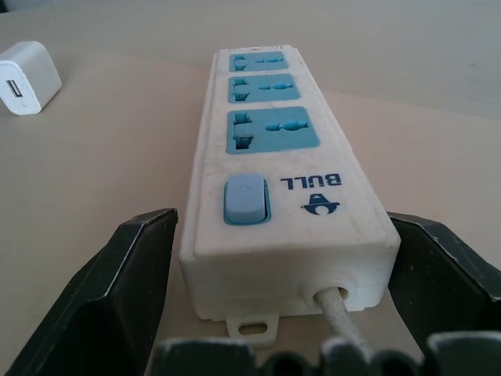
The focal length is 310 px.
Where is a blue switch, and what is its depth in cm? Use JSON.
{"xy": [243, 200], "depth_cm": 8.1}
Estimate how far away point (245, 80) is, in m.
0.15
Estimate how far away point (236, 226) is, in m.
0.08
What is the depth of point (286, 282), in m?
0.08
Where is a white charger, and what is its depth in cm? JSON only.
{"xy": [27, 77], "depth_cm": 20.0}
